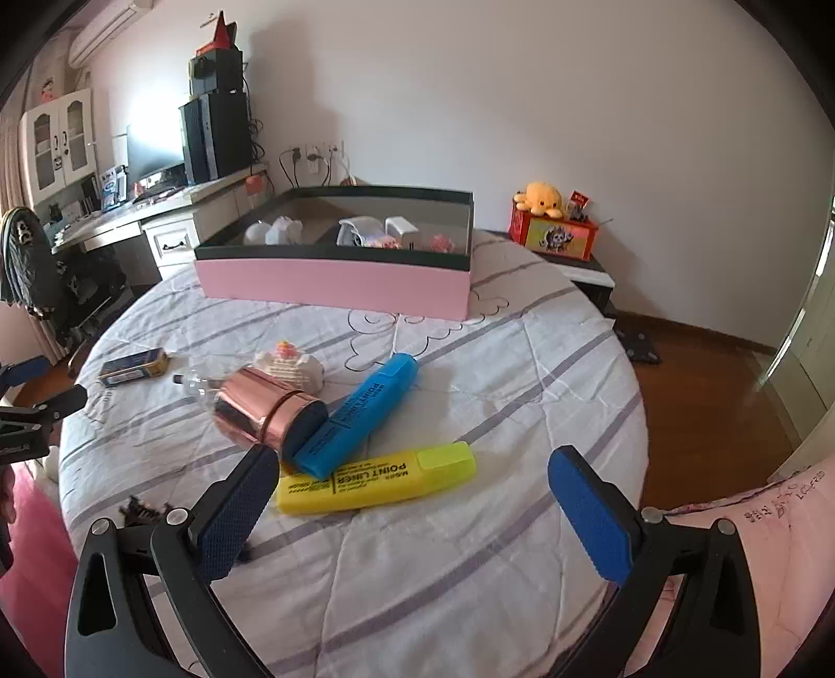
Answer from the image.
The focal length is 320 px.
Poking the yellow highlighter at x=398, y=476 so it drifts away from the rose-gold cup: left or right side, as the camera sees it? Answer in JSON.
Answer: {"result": "left"}
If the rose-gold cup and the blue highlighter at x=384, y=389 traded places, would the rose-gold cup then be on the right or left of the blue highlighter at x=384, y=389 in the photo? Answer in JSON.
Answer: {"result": "right"}
